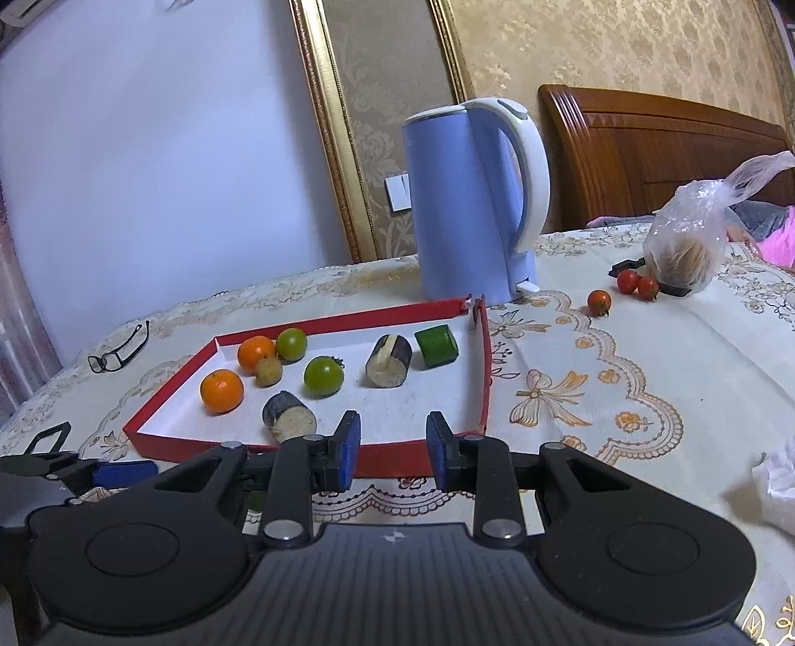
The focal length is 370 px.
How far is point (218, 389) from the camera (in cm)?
31.5
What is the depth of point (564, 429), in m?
0.222
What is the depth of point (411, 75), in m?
0.790
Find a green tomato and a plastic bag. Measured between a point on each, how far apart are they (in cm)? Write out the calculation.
Green tomato: at (324, 375), depth ≈ 30.9 cm
Plastic bag: at (685, 241), depth ≈ 28.9 cm
Difference in the image plane ≈ 38.5 cm
Depth difference = 30.9 - 28.9 = 2.0 cm
Distance = sqrt(difference in the image plane^2 + depth difference^2) = sqrt(38.5^2 + 2.0^2) = 38.6 cm
